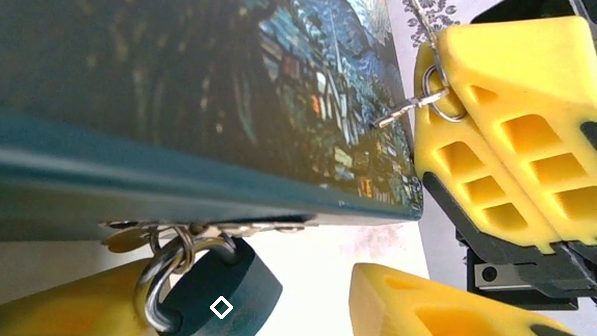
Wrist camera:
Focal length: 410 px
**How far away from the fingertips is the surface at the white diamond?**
0.015 m

